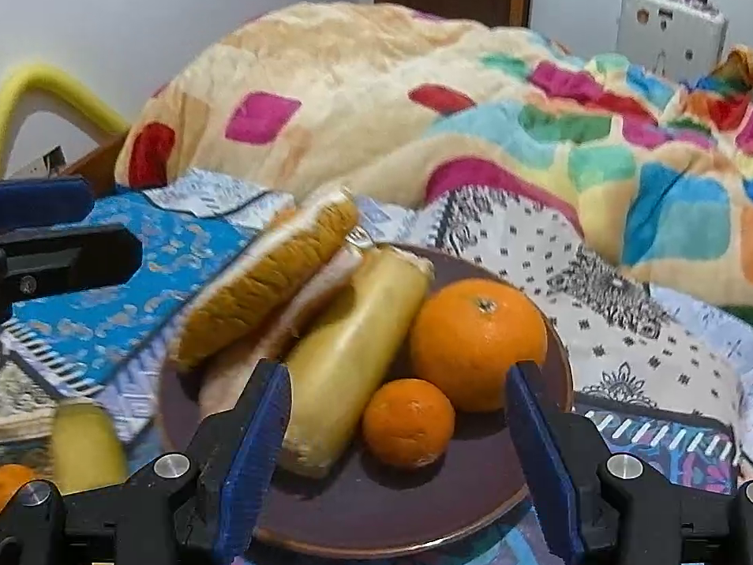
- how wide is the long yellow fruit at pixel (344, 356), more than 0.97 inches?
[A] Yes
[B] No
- A
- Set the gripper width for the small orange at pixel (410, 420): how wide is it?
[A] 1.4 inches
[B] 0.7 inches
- A
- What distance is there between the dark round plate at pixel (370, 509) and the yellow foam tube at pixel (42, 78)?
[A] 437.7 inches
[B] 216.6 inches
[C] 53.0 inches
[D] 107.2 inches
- C
